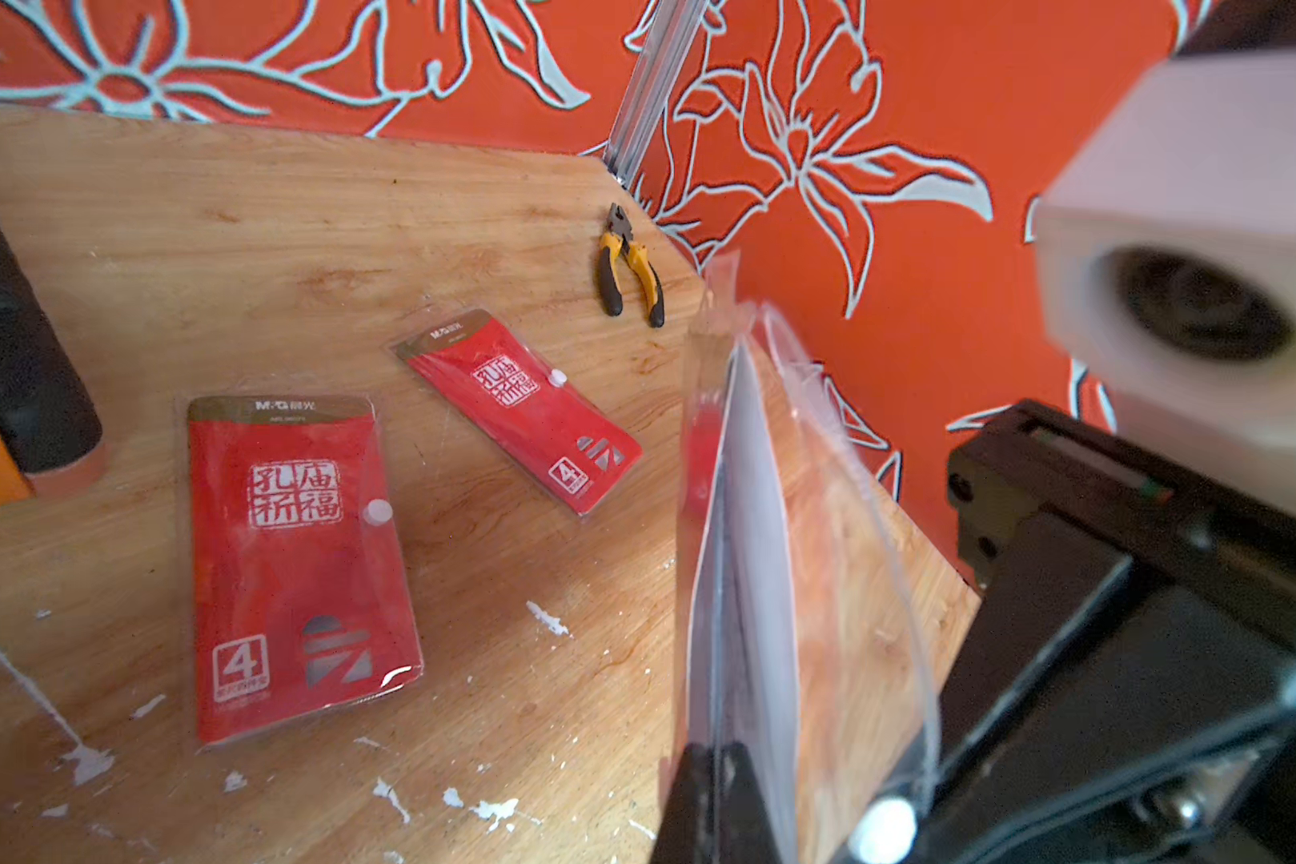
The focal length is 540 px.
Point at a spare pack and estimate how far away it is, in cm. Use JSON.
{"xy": [295, 565], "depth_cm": 25.1}
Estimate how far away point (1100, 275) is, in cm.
6.5
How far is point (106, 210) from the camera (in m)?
0.307
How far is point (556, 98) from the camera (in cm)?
58.9
